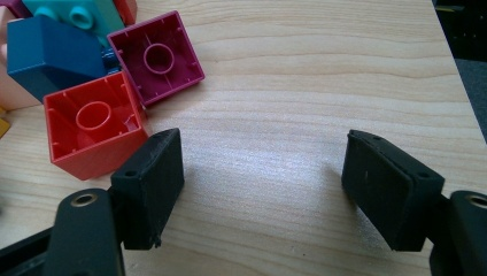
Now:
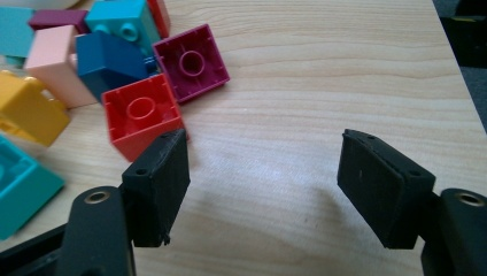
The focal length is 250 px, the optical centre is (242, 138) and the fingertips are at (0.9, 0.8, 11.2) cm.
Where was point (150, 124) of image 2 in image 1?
[105, 136]
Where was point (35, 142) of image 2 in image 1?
out of view
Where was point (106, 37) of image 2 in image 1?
[49, 24]
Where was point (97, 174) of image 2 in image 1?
[42, 194]
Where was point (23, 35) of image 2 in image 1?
out of view
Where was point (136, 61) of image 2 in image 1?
[90, 54]
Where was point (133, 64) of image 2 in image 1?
[87, 59]
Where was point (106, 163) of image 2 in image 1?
[54, 181]
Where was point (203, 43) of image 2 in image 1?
[173, 33]
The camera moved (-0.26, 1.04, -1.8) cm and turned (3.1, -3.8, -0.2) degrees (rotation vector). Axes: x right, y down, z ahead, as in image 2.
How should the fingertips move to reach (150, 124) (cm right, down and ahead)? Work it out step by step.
In image 1: (105, 136)
Lens distortion: small
Corrected for the turn = (105, 136) rotated by (-3.1, 3.8, 0.2) degrees = (126, 149)
Shift in y = 149 − 124 = 25 px
Pixels from centre = 149 − 138 = 11 px
Depth = (focal length × move down − pixels from centre × move ahead) / shift = (250 × 1.04 − 11 × (-1.8)) / 25 = (260 − (-19.8)) / 25 = 279.8 / 25 = 11.2 cm
Right of the camera = (x − centre x) × depth / focal length = (150 − 242) × 11.2 / 250 = -4.1 cm
Down from the camera = (y − centre y) × depth / focal length = (124 − 138) × 11.2 / 250 = -0.6 cm
Offset = (right, down, depth) − fingertips = (-4.1, -0.6, 11.2) − (0.9, 0.8, 11.2) = (-5.0, -1.4, 0.0) cm
If I closed now, would that point be between the fingertips? no
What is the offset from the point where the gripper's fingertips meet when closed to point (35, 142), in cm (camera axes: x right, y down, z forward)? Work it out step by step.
In image 1: out of view, so can't triangulate
Estimated depth ≈ 12.8 cm
Right of the camera = (x − centre x) × depth / focal length = (35 − 242) × 12.8 / 250 = -10.6 cm
Down from the camera = (y − centre y) × depth / focal length = (142 − 138) × 12.8 / 250 = 0.2 cm
Offset = (right, down, depth) − fingertips = (-10.6, 0.2, 12.8) − (0.9, 0.8, 11.2) = (-11.5, -0.6, 1.6) cm
If I closed now, would that point be between the fingertips? no
